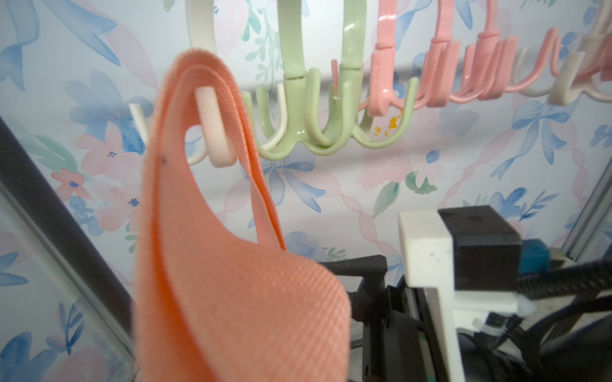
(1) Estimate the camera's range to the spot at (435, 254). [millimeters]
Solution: 97 mm
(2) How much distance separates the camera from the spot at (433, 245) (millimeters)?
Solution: 96 mm
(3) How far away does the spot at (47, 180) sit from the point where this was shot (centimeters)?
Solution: 34.0 cm
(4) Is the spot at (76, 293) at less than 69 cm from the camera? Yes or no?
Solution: yes
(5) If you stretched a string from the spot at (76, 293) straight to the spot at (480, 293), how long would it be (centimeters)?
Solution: 59.5 cm
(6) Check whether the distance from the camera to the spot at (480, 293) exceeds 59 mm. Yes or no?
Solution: yes
